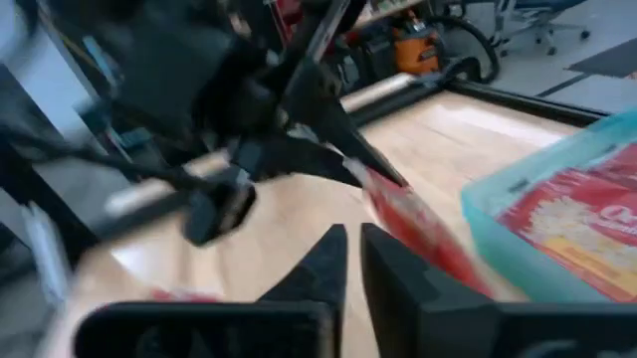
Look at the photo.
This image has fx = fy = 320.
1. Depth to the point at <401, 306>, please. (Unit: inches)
~2.6 inches
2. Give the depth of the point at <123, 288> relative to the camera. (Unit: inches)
~16.9 inches
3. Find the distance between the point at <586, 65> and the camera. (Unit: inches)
~89.8 inches
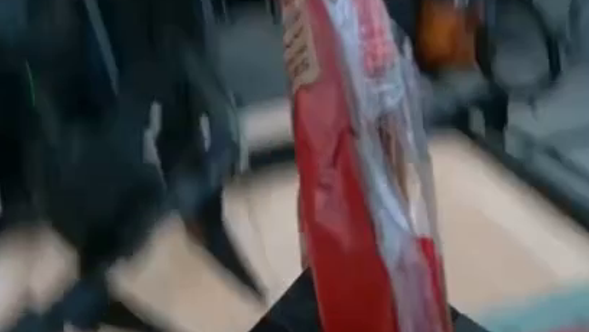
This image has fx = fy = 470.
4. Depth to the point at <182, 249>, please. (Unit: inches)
~18.8 inches
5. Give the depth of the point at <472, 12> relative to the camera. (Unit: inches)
~112.4 inches
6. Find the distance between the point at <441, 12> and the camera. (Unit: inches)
~110.5 inches
